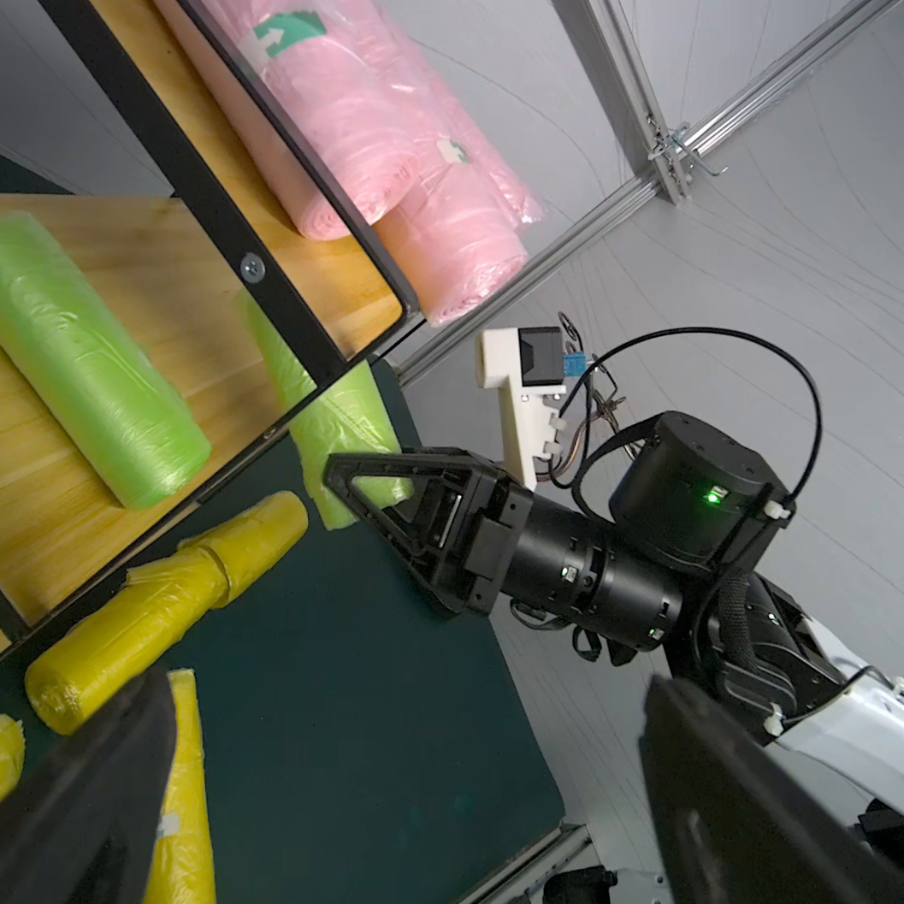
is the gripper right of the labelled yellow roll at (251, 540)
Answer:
Yes
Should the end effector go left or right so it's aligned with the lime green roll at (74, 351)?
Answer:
left
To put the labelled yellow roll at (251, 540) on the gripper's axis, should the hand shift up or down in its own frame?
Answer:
down
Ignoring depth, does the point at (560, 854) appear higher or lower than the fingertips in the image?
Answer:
Lower
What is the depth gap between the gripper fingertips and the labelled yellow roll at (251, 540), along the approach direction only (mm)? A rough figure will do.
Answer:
337
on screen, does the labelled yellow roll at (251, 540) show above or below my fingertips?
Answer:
Above
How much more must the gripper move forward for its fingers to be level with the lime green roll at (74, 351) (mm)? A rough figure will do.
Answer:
178
